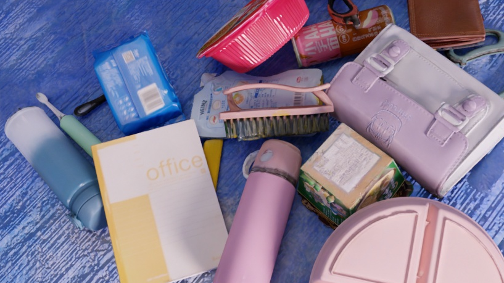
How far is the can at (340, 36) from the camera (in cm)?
81.7
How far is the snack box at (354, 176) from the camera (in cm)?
69.1
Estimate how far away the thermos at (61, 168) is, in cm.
80.0
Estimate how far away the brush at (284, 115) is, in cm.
73.7
